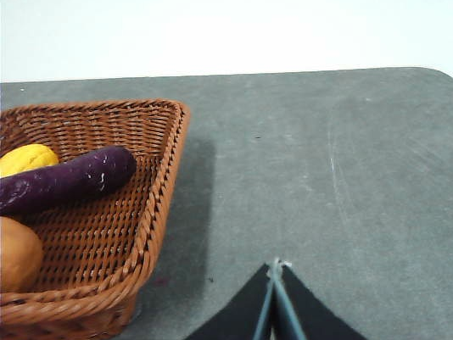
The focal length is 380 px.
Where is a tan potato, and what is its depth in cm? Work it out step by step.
Position in the image: (18, 253)
Opposite edges: (21, 224), (21, 287)
Size in the image = 287 − 224 = 63 px
True size ≈ 4.0 cm
Distance = focal length × true size ÷ size in the image = 380 × 4.0 ÷ 63 = 24.1 cm
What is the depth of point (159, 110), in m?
0.409
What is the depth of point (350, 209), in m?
0.360
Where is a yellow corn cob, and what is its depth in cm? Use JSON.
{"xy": [26, 158], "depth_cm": 32.9}
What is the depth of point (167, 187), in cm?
28.7
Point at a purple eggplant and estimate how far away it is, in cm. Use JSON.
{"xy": [69, 181], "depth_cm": 29.7}
